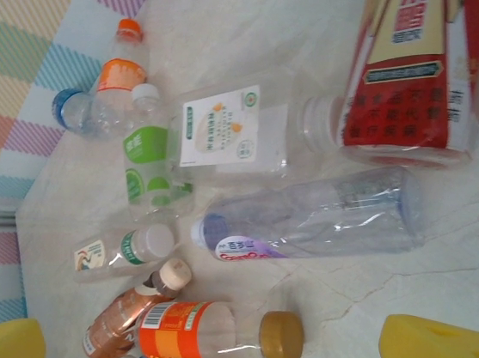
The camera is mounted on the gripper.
(1) Should the camera swing left or right to bring the red-labelled bottle at pixel (415,86) toward the centre of the view?
A: left B: right
Solution: B
(2) A scanner reads this picture one horizontal line at a time, beginning with the top line. Which of the orange-labelled bottle at pixel (192,335) or the red-labelled bottle at pixel (415,86) does it reach first?
A: the red-labelled bottle B: the orange-labelled bottle
Solution: A
(3) Suppose the red-labelled bottle at pixel (415,86) is dragged straight away from the orange-labelled bottle at pixel (192,335). Which way does it move in the camera's view, left or right?
A: left B: right
Solution: B
(4) Taking the top-left corner as the origin, which would have the maximum y pixel coordinate, the red-labelled bottle at pixel (415,86) or the orange-labelled bottle at pixel (192,335)?
A: the orange-labelled bottle B: the red-labelled bottle
Solution: A
(5) Starting at the camera, which would the arm touch after the longer straight move, the red-labelled bottle at pixel (415,86) or the orange-labelled bottle at pixel (192,335)?
A: the orange-labelled bottle B: the red-labelled bottle
Solution: A
